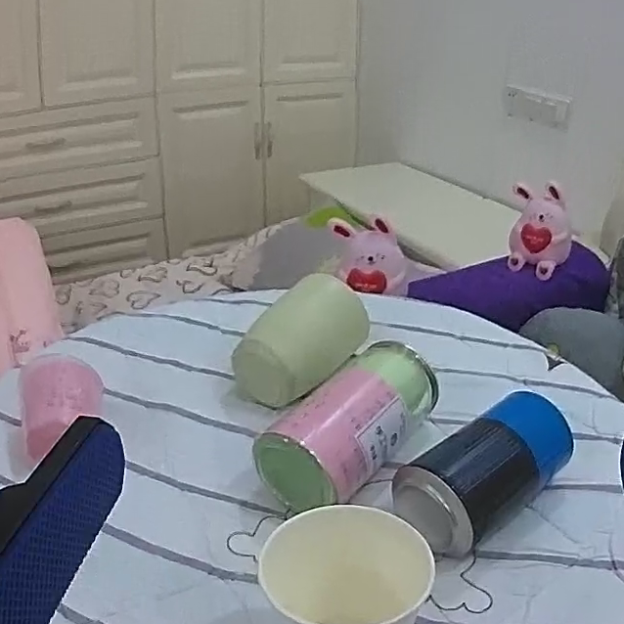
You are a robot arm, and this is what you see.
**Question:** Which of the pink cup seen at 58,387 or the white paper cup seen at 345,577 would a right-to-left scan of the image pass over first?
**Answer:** The white paper cup.

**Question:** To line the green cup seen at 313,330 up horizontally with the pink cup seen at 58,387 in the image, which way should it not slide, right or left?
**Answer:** Right.

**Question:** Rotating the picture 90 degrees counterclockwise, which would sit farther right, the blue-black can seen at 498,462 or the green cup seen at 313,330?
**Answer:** The blue-black can.

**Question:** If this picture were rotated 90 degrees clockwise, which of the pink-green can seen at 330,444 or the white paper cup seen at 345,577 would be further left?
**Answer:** The white paper cup.

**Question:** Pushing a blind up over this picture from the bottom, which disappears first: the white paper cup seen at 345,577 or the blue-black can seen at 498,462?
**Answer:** The white paper cup.

